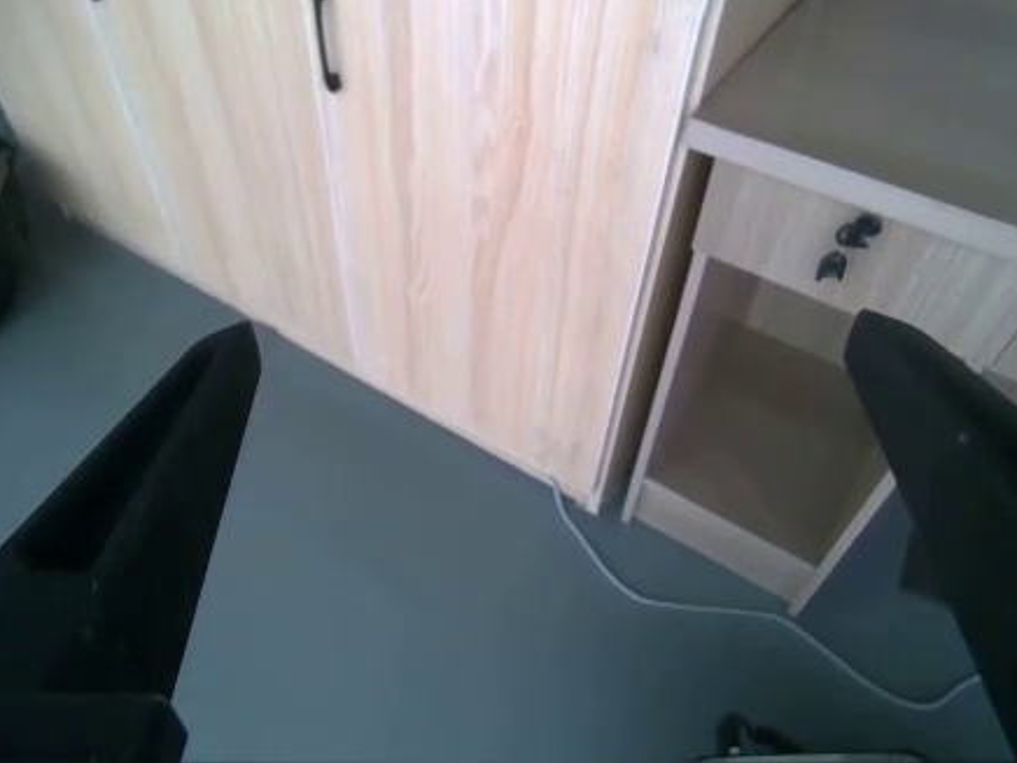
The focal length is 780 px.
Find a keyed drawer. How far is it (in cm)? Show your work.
Position in the image: (859, 260)
Endpoints: (849, 310), (885, 219)
Apparent size = √((885 - 849)² + (310 - 219)²) = 98 px
True size ≈ 8.7 cm
Depth = focal length · true size / apparent size = 780 · 8.7 / 98 = 69.2 cm
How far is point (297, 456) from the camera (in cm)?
118.2
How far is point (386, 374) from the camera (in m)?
1.167
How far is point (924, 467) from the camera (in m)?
0.109
